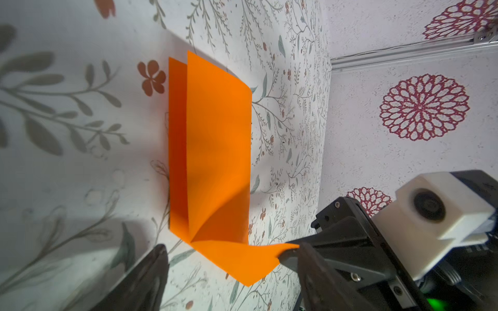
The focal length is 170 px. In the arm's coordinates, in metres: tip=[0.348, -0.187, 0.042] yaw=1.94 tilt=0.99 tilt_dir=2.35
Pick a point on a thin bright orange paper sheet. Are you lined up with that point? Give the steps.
Thin bright orange paper sheet: pixel (210, 97)
Going straight down, the gripper lands at: (193, 234)
Offset right in the image ~ 0.018 m
Offset up in the image ~ 0.082 m
Image right, in the arm's axes = (cos(yaw), sin(yaw)) = (cos(1.94), sin(1.94)) = (-0.361, 0.933)
Image up, in the arm's axes = (-sin(yaw), cos(yaw)) = (-0.933, -0.361)
Move = offset right * image right + offset up * image up = 0.018 * (-0.361, 0.933) + 0.082 * (-0.933, -0.361) = (-0.083, -0.013) m
New position = tip + move = (0.348, -0.187) + (-0.083, -0.013) = (0.265, -0.200) m
Distance to move = sqrt((-0.083)**2 + (-0.013)**2) = 0.084 m
Lined up (within 0.02 m)? 0.084 >= 0.02, so no
